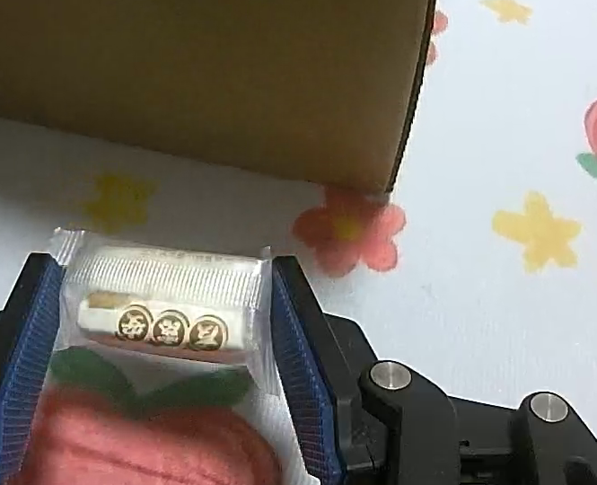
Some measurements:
Need to know the nearer one: the point at (592, 57) or the point at (160, 125). Answer: the point at (160, 125)
Find a white wrapped snack and give the pixel. Answer: (167, 310)
Between the point at (533, 30) and the point at (402, 194), which is nearer the lens? Answer: the point at (402, 194)
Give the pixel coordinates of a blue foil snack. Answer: not in view
